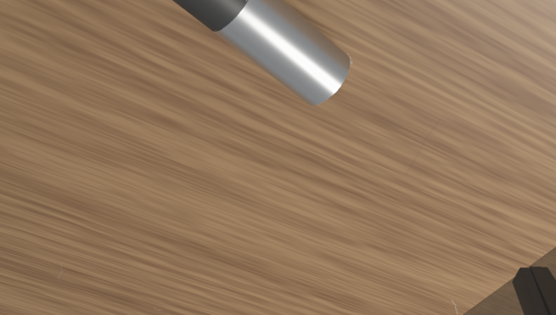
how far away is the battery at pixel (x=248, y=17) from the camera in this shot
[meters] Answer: 0.188 meters
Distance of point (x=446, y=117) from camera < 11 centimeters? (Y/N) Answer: N
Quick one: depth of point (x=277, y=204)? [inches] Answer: 10.7 inches
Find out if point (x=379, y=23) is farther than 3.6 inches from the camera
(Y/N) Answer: Y
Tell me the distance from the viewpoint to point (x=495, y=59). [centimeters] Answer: 22.5 centimeters
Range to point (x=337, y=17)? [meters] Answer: 0.212 meters
